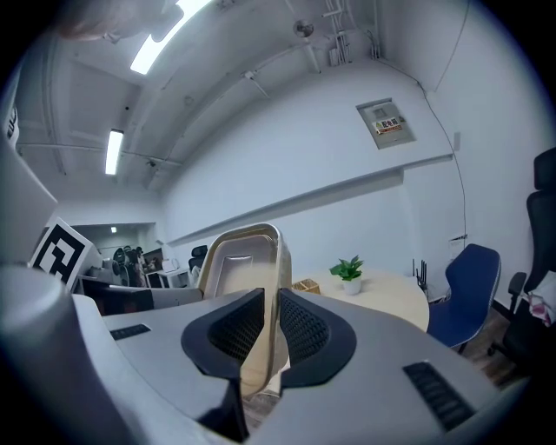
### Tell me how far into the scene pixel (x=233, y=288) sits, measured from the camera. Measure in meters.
0.145 meters

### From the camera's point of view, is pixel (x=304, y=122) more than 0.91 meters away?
yes

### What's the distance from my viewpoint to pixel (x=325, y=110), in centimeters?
120.2 centimeters

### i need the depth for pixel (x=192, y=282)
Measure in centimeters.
163.1 centimeters

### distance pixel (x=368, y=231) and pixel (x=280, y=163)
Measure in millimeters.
1244 millimeters

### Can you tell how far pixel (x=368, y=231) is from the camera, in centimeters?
119.5 centimeters

